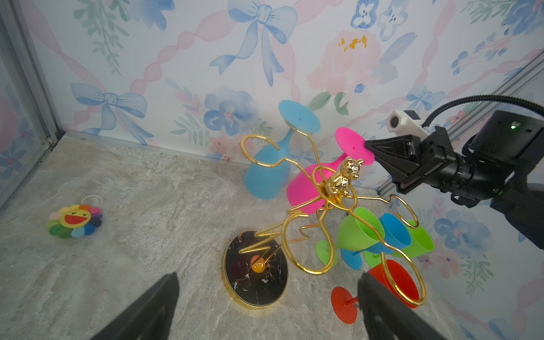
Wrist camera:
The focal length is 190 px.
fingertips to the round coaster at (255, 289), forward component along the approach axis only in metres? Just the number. 0.191
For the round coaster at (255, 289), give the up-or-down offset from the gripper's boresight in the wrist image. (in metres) down 0.285
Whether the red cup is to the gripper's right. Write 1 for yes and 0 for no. 1
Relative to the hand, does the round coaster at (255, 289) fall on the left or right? left
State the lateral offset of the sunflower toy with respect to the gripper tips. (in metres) left 0.337
